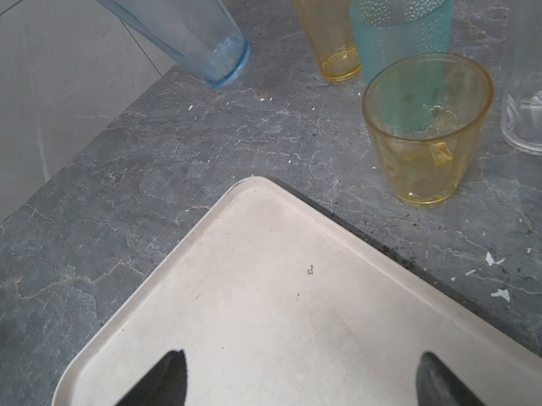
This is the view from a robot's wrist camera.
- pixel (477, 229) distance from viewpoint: 22.4 cm
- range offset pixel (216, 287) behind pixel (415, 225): 4.6 cm
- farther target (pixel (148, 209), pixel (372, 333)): Pixel (148, 209)
